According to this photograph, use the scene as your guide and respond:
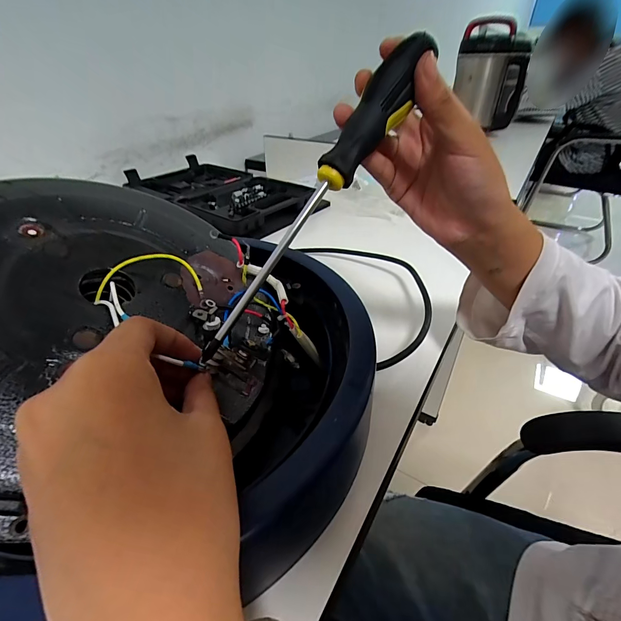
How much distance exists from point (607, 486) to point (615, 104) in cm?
188.8

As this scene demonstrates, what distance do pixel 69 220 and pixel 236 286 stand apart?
0.407ft

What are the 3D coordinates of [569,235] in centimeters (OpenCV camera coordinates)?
(167.1, -48.7, 221.1)

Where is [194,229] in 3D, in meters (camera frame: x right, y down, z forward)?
(-0.100, -0.070, 0.295)

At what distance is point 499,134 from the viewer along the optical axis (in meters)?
1.150

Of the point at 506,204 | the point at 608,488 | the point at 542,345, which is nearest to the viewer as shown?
the point at 506,204

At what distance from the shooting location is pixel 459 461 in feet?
3.269

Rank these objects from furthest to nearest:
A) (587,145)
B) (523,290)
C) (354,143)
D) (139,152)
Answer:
(587,145) > (139,152) > (523,290) > (354,143)

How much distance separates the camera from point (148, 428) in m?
0.110

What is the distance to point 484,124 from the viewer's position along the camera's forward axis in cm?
112.0

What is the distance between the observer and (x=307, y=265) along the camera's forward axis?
0.306 meters

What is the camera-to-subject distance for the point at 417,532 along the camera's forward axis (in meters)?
0.396

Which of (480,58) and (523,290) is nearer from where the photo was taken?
(523,290)

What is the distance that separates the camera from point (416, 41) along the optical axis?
7.70 inches

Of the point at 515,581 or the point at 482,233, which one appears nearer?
the point at 482,233

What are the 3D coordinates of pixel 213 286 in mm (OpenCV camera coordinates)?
(-75, -18, 264)

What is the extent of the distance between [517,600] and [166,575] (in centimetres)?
39.3

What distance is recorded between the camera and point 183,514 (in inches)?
3.96

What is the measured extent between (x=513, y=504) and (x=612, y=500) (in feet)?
0.404

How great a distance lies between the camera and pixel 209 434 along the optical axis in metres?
0.132

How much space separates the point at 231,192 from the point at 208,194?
46 mm

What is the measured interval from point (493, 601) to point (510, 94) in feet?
4.256

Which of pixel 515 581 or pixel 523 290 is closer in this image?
pixel 523 290
